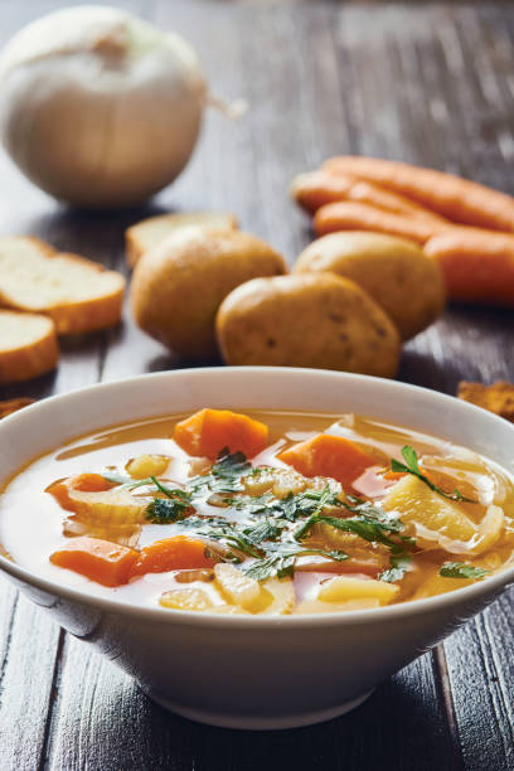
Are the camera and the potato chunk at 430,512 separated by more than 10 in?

yep

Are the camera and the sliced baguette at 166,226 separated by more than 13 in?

yep

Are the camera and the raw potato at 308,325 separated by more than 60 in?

nope

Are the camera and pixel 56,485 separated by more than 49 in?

nope

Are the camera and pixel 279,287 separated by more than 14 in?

yep

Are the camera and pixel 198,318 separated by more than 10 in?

yep

